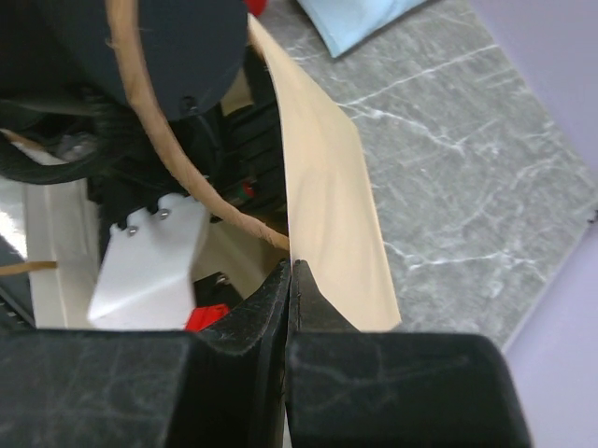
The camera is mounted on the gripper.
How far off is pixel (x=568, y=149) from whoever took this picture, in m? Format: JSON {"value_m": 0.620}
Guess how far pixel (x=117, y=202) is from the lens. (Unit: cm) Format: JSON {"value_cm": 18.6}
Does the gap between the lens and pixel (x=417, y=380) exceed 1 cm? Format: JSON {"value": true}
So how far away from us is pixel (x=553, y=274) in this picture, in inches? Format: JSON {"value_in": 22.7}
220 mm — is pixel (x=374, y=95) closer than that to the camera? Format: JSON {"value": false}
